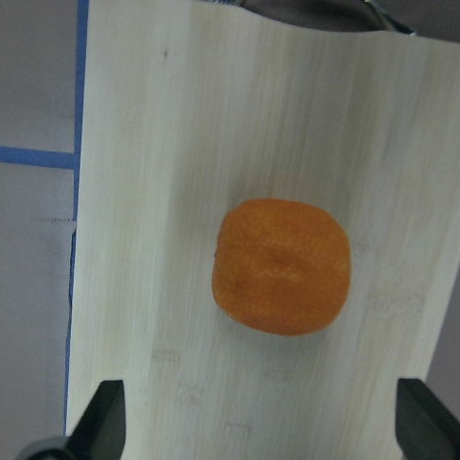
- how much left or right till im lined up with the orange
- 12mm right
- Along the tool's pointing axis, how far past the tip is the orange?
- About 24mm
